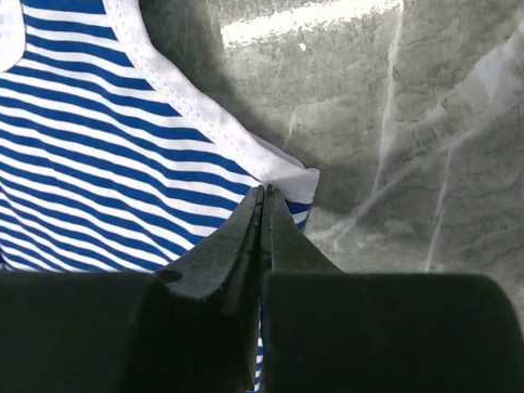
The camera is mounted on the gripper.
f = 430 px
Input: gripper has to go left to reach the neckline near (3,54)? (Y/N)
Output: Y
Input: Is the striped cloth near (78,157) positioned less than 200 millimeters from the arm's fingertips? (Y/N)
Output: Y
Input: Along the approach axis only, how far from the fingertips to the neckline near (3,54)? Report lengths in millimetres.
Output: 74 millimeters
